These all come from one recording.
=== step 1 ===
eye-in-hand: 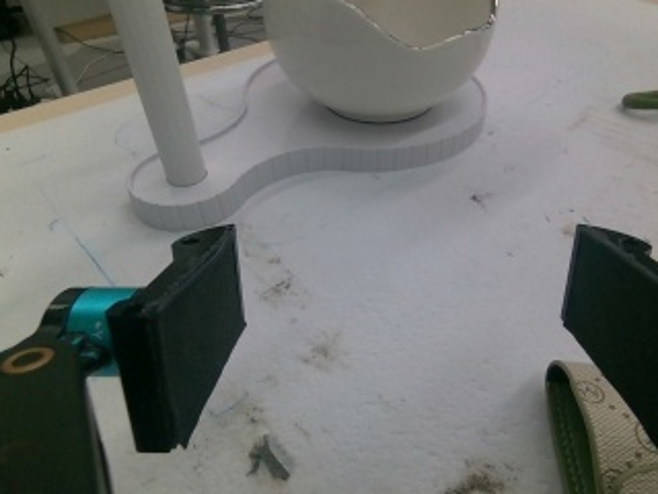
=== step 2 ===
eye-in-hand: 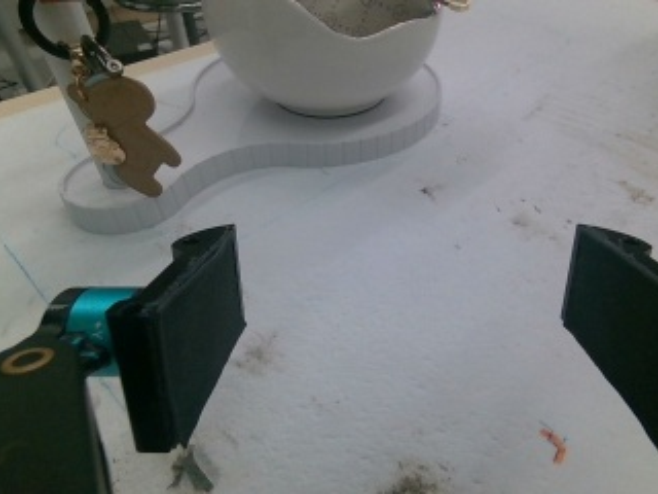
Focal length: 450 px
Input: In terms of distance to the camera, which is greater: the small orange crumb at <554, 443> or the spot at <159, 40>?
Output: The spot at <159, 40>.
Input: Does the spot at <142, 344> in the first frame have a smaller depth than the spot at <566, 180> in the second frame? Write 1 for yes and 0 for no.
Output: 1
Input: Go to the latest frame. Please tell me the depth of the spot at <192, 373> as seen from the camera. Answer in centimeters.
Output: Approximately 8.0 centimeters.
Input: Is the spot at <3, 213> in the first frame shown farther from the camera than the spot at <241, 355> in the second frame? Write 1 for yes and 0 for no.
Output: 1
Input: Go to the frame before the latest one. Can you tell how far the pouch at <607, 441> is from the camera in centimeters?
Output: Approximately 11.8 centimeters.
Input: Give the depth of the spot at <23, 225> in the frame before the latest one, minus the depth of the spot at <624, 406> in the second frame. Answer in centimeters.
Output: 8.4 centimeters.
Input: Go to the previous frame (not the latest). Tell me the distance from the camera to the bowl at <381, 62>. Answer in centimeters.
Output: Approximately 22.2 centimeters.
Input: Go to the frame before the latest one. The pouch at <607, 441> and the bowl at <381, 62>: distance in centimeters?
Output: Approximately 18.8 centimeters.
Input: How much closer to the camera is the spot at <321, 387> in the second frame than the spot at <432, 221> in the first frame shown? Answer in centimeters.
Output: 7.3 centimeters.
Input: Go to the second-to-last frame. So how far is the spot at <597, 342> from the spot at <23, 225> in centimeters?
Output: Approximately 25.3 centimeters.
